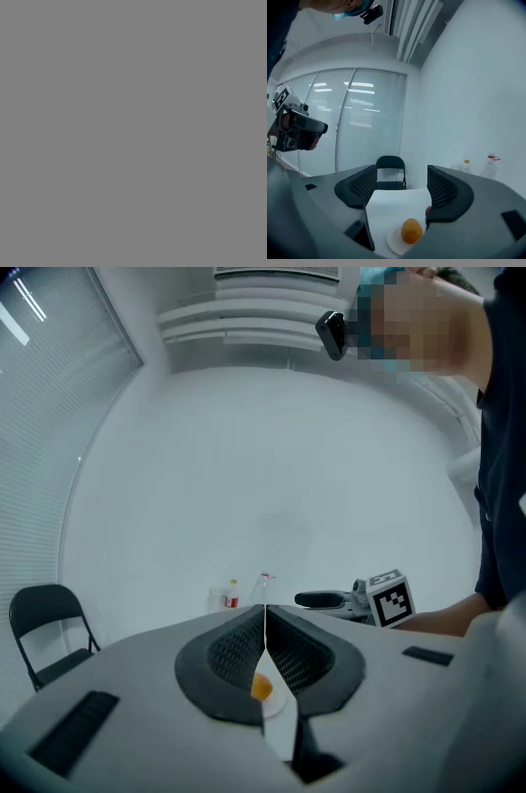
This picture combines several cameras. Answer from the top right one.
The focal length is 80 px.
Tell me how far into the scene the spot at column 334, row 127 sits, measured from the camera. Answer in cm. Tell me briefly. Answer: Maybe 123.8 centimetres.
Of the spot at column 374, row 140 and the spot at column 390, row 194, which has the smaller depth? Answer in a sentence. Answer: The nearer one is the spot at column 390, row 194.
What's the depth of the spot at column 384, row 129 in this frame (cm)? Tell me briefly. Answer: Approximately 134.5 centimetres.
The spot at column 463, row 154 and the spot at column 384, row 129: distance (cm)? Tell me briefly. Answer: ~116.6 centimetres
How much more distant than the spot at column 463, row 154 is the spot at column 426, row 70 (cm)? Tell me briefly. Answer: 76.6 centimetres.
Could you estimate how far the spot at column 458, row 154 is from the camera (cm)? Tell me briefly. Answer: Depth: 43.6 centimetres.
Determine the distance from the spot at column 374, row 140 to the spot at column 390, row 194. Answer in cm. Tell me briefly. Answer: Somewhere around 99.5 centimetres.
Measure the straight-line distance from the spot at column 458, row 154 to the spot at column 334, row 127. Answer in cm. Tell me briefly. Answer: roughly 182.3 centimetres
